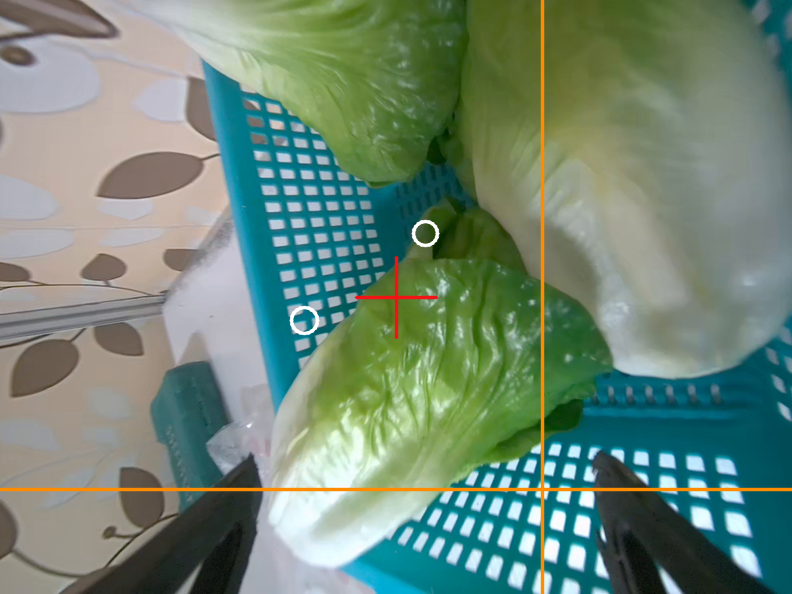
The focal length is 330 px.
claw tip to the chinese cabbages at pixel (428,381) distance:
27 millimeters
